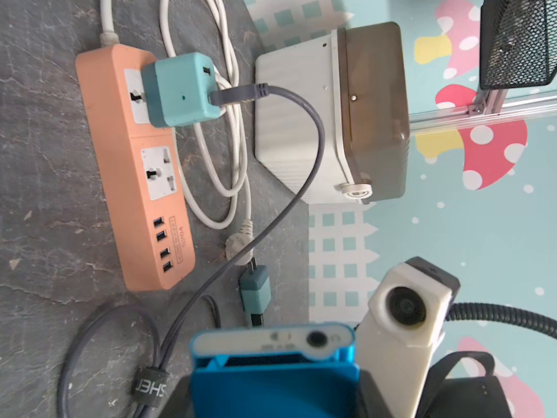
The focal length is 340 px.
What's the length of the vector from the teal adapter at pixel 178,80 to the orange power strip at pixel 140,166?
(a) 1.2 inches
(b) 2.3 inches
Answer: b
will need to grip the teal adapter at pixel 178,80, how wide is it
(a) 6.5 inches
(b) 1.1 inches
(c) 3.5 inches
(d) 1.9 inches
Answer: d
Not the length, the width: how wide is the orange power strip?
(a) 0.6 inches
(b) 1.1 inches
(c) 2.2 inches
(d) 0.3 inches
Answer: c
